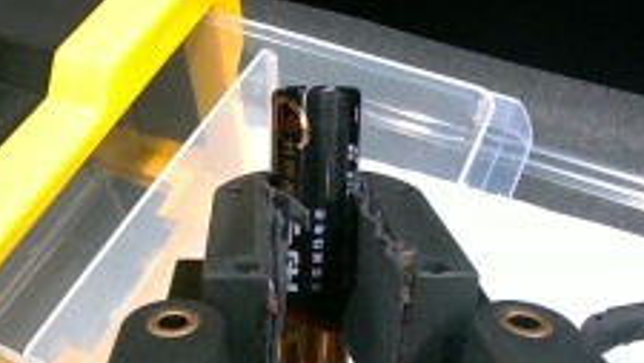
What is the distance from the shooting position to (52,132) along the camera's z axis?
145mm

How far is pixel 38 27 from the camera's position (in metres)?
0.16

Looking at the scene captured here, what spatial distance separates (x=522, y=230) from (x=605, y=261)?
0.06 m

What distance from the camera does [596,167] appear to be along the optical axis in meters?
1.33

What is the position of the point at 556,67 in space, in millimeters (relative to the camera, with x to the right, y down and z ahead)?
(476, -234, 1345)

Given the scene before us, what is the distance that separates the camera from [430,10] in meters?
1.34

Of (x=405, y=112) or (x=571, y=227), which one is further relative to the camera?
(x=571, y=227)

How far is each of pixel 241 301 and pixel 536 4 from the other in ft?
4.22

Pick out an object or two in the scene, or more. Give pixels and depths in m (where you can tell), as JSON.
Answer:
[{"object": "battery", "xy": [313, 218], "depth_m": 0.089}, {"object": "pulled-out clear drawer", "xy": [450, 127]}]

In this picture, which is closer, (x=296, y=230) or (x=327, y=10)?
(x=296, y=230)

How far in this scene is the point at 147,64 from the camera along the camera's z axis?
6.46 inches

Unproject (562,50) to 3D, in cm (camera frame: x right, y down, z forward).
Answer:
(47.3, -26.1, 130.5)

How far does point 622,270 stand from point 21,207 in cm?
45.3

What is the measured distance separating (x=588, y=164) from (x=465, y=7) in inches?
16.02

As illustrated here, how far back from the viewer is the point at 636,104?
135.2cm

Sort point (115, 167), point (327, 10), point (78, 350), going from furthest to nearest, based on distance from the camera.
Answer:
1. point (327, 10)
2. point (115, 167)
3. point (78, 350)

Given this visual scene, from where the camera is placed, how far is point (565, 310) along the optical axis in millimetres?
456

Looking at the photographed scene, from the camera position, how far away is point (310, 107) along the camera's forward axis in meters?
0.09
